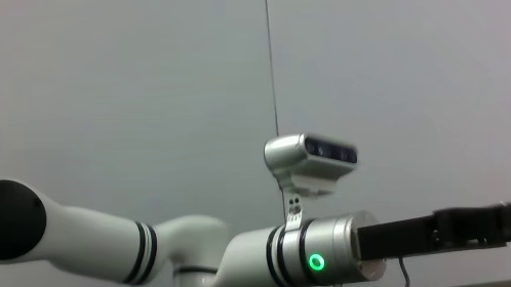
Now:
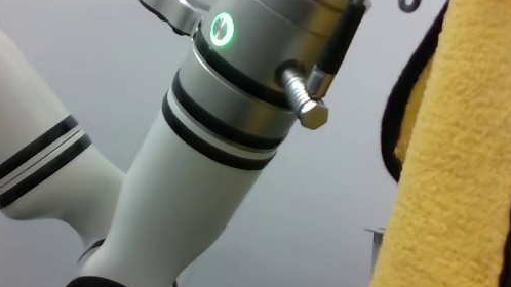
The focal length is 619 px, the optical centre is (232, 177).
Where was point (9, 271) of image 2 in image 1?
out of view
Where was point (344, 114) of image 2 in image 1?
[419, 180]
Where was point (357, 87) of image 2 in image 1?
[427, 155]
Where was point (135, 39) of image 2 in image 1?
[235, 157]
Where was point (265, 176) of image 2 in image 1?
hidden
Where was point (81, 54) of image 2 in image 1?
[196, 178]
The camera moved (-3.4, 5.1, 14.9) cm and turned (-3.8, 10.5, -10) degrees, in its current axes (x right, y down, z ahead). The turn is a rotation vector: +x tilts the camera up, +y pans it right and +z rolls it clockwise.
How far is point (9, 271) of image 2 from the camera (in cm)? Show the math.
Same point in image 1: out of view, so can't triangulate
Depth by eye: about 60.7 cm
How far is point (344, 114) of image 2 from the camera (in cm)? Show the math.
Same point in image 1: (419, 180)
Lens distortion: small
With the camera's turn undone = (419, 180) rotated by (3.8, -10.5, 10) degrees = (301, 161)
Disparity in y = 161 - 114 = 47 px
Pixels from centre = 161 - 177 = -16 px
Depth = (focal length * move down - pixels from centre * move ahead) / disparity = (619 * 5.1 - (-16) * 14.9) / 47 = (3156.9 - (-238.4)) / 47 = 3395.3 / 47 = 72.2 cm
